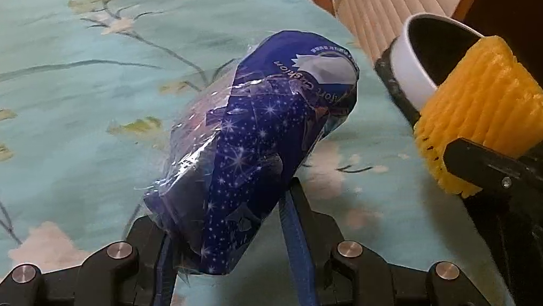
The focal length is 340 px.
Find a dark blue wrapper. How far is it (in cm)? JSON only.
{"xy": [243, 139], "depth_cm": 9.3}
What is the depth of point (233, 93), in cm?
10.1
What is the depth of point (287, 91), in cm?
10.1
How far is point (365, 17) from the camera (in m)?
0.876
